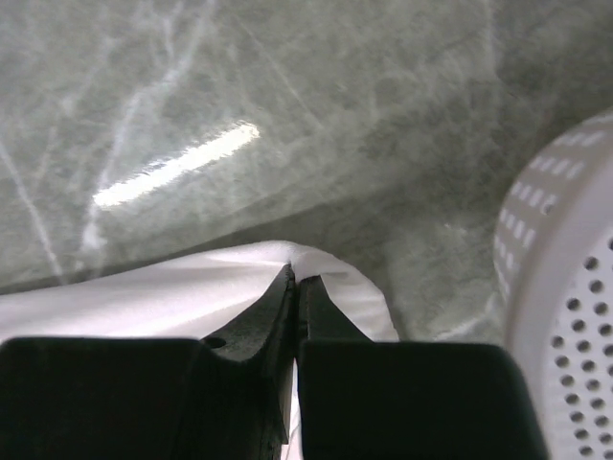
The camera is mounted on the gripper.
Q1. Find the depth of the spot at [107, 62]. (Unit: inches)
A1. 6.3in

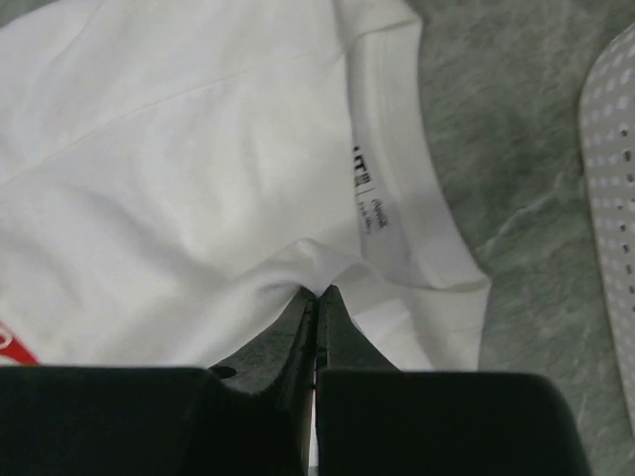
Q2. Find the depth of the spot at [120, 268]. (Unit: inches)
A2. 9.6in

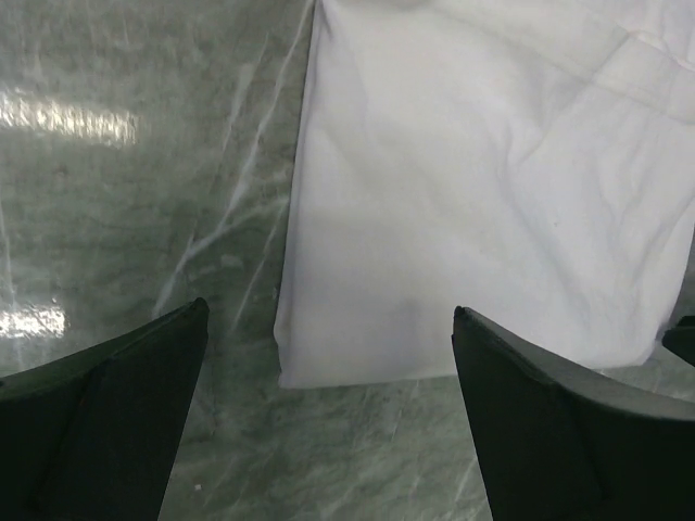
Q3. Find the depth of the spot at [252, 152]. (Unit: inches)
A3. 6.7in

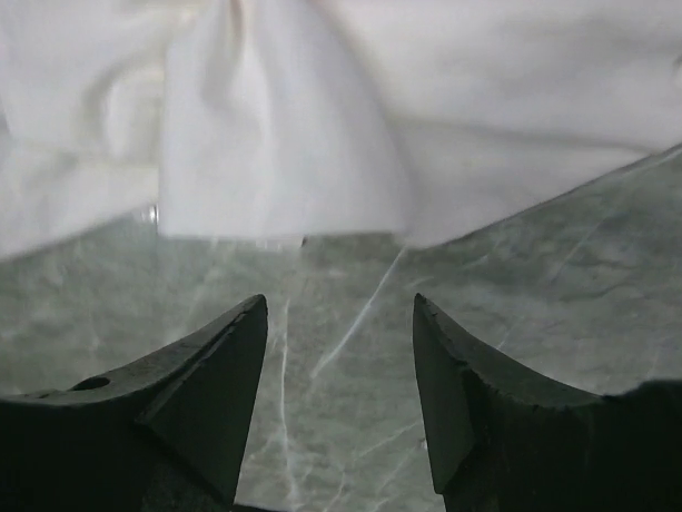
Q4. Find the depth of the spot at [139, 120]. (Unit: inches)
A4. 8.4in

